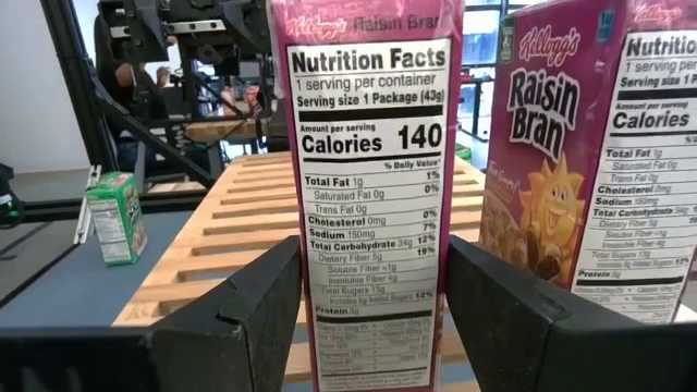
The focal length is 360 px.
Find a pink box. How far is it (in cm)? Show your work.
Pixel: (365, 196)
Endpoints: (297, 195), (451, 195)
Size in pixels = 451 - 297 = 154 px
Real size ~ 3.8 cm
Depth = focal length * real size / size in pixels = 360 * 3.8 / 154 = 8.9 cm
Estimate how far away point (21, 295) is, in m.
0.468
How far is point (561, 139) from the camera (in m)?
0.114
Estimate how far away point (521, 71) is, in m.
0.138
